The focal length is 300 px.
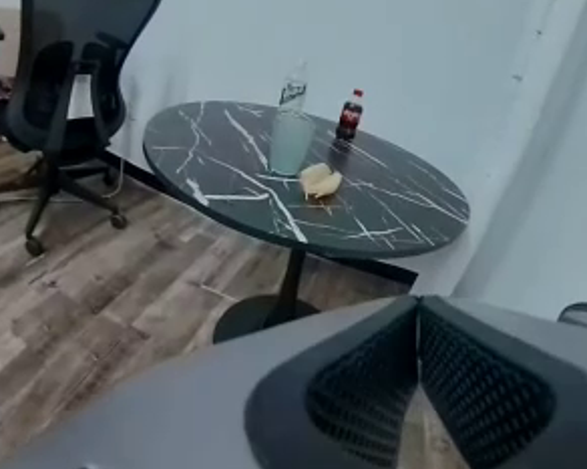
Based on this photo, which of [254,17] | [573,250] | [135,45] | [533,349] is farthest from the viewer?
[135,45]

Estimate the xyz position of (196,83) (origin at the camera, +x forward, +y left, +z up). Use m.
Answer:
(1.391, 0.504, 0.682)

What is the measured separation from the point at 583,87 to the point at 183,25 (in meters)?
1.692

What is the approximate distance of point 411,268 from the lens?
143.7cm

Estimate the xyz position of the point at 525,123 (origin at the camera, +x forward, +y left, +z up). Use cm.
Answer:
(57.9, -58.0, 26.3)

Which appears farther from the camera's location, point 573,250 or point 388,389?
point 573,250

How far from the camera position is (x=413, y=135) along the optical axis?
1133 millimetres

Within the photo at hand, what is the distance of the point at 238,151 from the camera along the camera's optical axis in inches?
24.56

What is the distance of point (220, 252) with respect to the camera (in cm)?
145.3

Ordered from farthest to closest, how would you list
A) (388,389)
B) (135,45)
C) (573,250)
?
(135,45) > (573,250) > (388,389)

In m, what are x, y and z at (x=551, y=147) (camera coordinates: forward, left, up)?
(0.680, -0.784, 0.235)

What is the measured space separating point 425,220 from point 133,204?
57.96 inches

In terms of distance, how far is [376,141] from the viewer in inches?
38.27

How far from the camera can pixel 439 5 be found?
0.858 metres

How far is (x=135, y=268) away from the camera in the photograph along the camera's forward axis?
125.4 centimetres

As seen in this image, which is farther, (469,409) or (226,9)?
(226,9)

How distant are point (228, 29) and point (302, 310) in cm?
122.8

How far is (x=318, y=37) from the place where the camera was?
109.1 cm

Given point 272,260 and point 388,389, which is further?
point 272,260

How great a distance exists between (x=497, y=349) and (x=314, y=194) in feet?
1.580

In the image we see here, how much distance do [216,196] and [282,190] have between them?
0.116m

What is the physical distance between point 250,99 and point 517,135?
44.15 inches

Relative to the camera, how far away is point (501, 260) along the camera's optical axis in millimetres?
891
